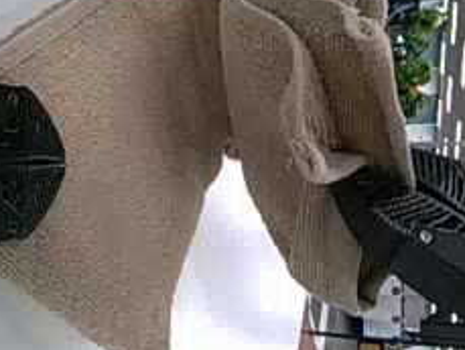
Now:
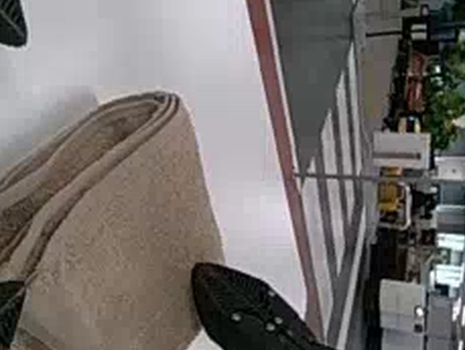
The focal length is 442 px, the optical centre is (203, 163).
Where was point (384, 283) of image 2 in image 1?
hidden
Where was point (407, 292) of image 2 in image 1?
hidden
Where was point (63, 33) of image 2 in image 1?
out of view
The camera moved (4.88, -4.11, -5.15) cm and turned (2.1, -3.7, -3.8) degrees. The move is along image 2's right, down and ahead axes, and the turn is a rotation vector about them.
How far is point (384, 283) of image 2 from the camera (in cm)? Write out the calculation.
In image 1: hidden, so can't triangulate
Estimated depth ≈ 812.1 cm
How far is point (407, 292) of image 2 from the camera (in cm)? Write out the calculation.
In image 1: hidden, so can't triangulate
Estimated depth ≈ 798.1 cm
